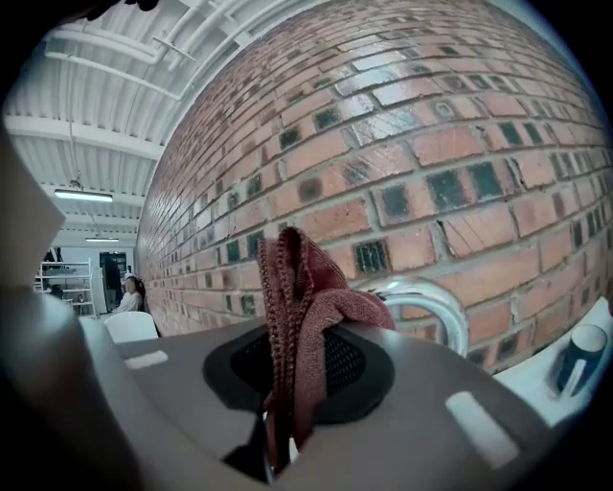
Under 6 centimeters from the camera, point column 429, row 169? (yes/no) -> No.
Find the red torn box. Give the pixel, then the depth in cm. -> I can't find the red torn box in this picture.
